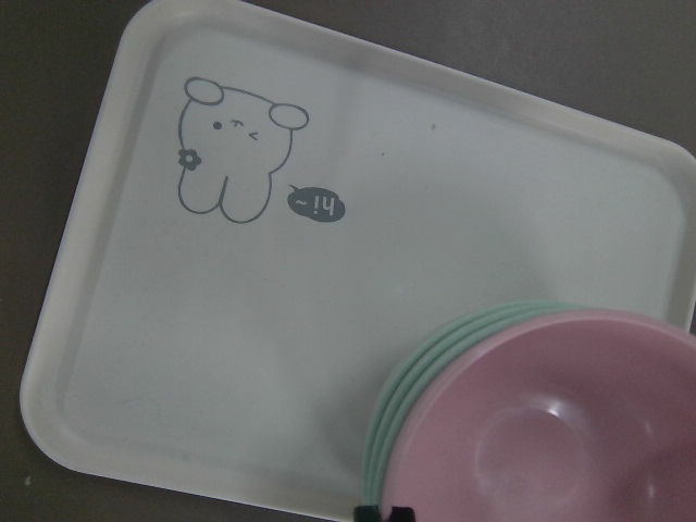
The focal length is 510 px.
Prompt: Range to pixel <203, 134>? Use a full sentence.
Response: Pixel <203, 134> sits 9.4 in from the camera.

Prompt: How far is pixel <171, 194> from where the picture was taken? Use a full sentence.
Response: Relative to the camera, pixel <171, 194> sits at a depth of 9.3 in.

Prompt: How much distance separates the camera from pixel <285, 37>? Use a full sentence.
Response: Pixel <285, 37> is at a depth of 9.6 in.

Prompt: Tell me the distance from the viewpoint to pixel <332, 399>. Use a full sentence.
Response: Pixel <332, 399> has a depth from the camera of 9.6 in.

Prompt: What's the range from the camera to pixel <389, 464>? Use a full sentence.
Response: Pixel <389, 464> is at a depth of 6.7 in.

